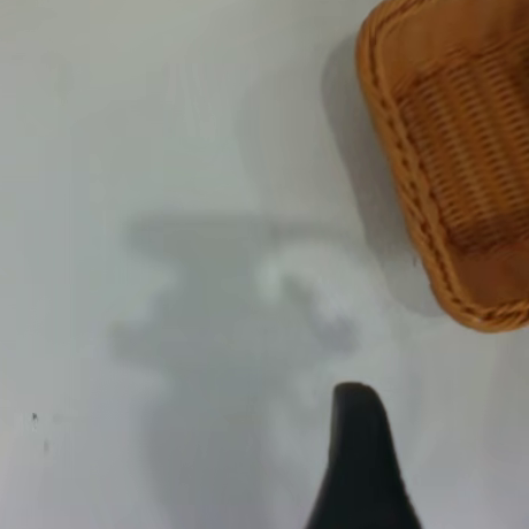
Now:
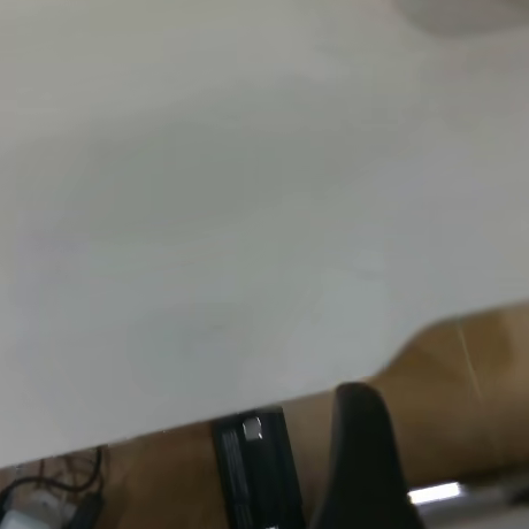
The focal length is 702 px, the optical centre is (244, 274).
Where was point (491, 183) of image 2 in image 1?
[481, 437]
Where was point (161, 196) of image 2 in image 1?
[206, 494]
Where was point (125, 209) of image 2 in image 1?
[179, 511]
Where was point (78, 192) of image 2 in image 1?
[137, 503]
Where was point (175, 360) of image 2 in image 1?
out of view
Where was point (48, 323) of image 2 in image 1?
out of view
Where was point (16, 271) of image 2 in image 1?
out of view
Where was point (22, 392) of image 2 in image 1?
out of view
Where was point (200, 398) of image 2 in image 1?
out of view
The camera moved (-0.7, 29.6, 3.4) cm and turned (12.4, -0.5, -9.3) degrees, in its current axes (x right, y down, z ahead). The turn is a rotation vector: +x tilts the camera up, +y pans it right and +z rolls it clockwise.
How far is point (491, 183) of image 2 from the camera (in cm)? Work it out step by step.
Same point in image 1: (481, 437)
Lens distortion: small
Corrected for the turn = (481, 437) rotated by (-12.4, 0.5, 9.3) degrees = (463, 650)
Disparity in y = 650 − 183 = 467 px
Pixels from centre = 650 − 274 = 376 px
Depth = (focal length × move down − pixels from centre × move ahead) / disparity = (702 × 29.6 − 376 × 3.4) / 467 = (20779.2 − 1278.4) / 467 = 19500.8 / 467 = 41.8 cm
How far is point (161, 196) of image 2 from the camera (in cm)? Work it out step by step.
Same point in image 1: (206, 494)
Lens distortion: small
Corrected for the turn = (206, 494) rotated by (-12.4, 0.5, 9.3) degrees = (157, 665)
Disparity in y = 665 − 196 = 469 px
Pixels from centre = 665 − 274 = 391 px
Depth = (focal length × move down − pixels from centre × move ahead) / disparity = (702 × 29.6 − 391 × 3.4) / 469 = (20779.2 − 1329.4) / 469 = 19449.8 / 469 = 41.5 cm
